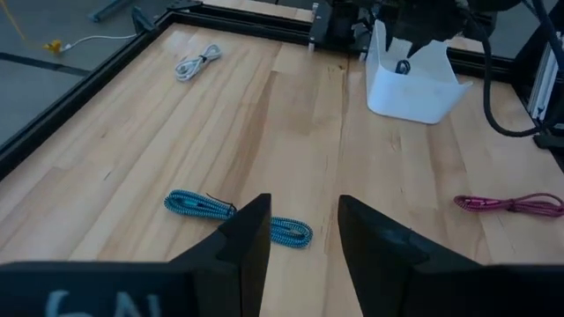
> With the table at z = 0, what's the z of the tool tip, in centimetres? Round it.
The tips are 20cm up.
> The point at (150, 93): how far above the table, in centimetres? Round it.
Its height is 0cm.
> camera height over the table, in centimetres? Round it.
The camera is at 29cm.
